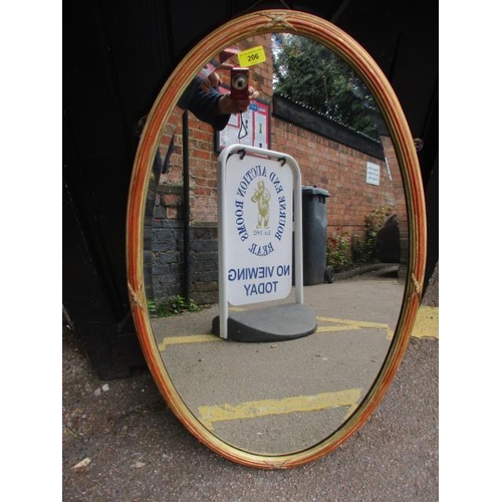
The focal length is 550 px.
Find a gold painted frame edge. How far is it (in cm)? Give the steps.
Location: (411, 198)
Endpoints: (270, 467), (282, 9)
Span in the image = √((282 − 270)² + (467 − 9)²) = 458 px
Real span ≈ 77.2 cm
Depth = focal length × real span ÷ span in the image = 550 × 77.2 ÷ 458 = 92.7 cm
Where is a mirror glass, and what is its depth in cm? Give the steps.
Location: (332, 249)
Endpoints: (260, 458), (288, 12)
Span in the image = √((288 − 260)² + (458 − 12)²) = 447 px
Real span ≈ 77.8 cm
Depth = focal length × real span ÷ span in the image = 550 × 77.8 ÷ 447 = 95.7 cm
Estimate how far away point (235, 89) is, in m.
0.902
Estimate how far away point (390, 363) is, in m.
1.020
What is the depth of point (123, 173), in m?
1.027
